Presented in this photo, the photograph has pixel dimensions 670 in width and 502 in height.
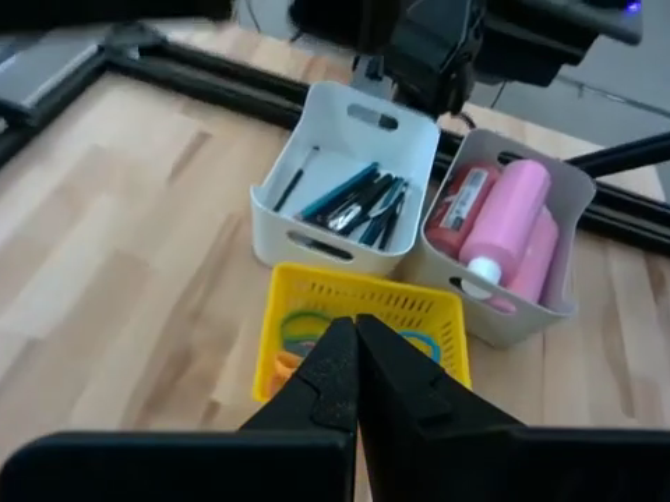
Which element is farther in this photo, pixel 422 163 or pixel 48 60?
pixel 48 60

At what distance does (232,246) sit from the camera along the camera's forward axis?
16.45 inches

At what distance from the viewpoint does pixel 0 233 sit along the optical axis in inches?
14.62

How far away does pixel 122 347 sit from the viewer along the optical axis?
1.111 ft

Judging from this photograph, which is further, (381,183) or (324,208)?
(381,183)

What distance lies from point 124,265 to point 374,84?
39.3 cm

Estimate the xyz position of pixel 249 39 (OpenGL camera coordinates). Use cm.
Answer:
(-11.7, 28.8, -61.1)

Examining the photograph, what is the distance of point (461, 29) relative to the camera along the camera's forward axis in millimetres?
417

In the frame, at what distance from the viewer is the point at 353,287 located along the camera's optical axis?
0.367 m

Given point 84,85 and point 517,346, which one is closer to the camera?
point 517,346

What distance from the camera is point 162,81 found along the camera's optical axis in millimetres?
523

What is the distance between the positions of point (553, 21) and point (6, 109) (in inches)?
32.30

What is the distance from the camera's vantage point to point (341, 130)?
0.497 meters

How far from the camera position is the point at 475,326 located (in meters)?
0.406

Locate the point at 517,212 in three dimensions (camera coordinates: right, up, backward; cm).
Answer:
(15.8, 3.3, -40.3)

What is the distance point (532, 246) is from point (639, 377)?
171mm

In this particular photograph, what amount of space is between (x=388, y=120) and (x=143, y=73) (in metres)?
0.294

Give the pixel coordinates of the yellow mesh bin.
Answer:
[376, 296]
